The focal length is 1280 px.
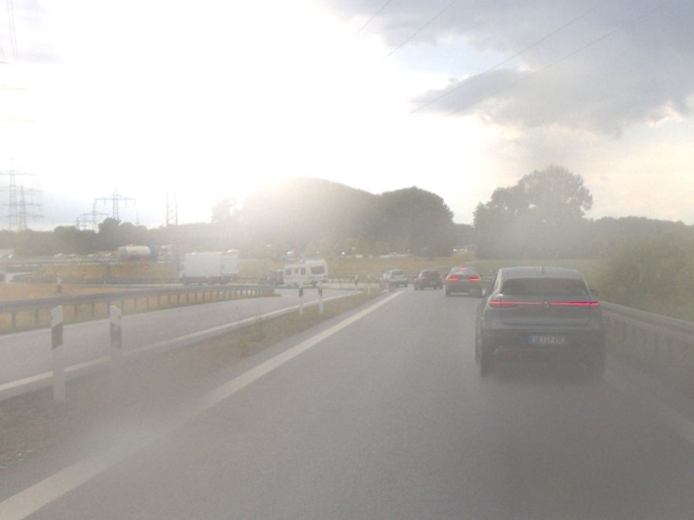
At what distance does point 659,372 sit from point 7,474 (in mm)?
10846

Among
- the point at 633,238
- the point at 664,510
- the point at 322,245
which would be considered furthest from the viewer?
the point at 633,238

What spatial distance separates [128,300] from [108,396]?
1089mm

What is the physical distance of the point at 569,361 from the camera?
1664cm

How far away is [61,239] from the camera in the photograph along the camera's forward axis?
15.3 metres

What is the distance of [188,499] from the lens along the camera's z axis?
8747mm

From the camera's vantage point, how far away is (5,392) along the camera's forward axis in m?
16.7

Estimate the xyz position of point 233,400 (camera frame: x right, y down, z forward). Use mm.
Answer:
(-1324, 1582, 15256)

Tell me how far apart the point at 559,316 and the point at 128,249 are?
18.2 ft

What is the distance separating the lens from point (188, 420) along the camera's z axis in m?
12.8

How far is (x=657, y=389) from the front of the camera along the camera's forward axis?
1591 cm

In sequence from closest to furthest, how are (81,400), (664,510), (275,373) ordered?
(664,510) < (81,400) < (275,373)

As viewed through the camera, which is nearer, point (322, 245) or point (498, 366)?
point (498, 366)

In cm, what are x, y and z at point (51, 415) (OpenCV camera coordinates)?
(-315, 160, 1416)

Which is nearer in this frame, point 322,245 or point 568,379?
point 568,379

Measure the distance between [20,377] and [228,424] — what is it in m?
3.72

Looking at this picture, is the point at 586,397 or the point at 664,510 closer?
the point at 664,510

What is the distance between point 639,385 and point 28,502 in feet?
32.5

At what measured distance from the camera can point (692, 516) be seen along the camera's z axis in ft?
25.6

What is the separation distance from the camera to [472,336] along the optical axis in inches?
657

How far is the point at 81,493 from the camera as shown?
348 inches

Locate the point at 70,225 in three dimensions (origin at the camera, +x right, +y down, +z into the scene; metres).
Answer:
(-3.16, -0.38, 15.20)

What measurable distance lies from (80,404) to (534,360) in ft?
18.8
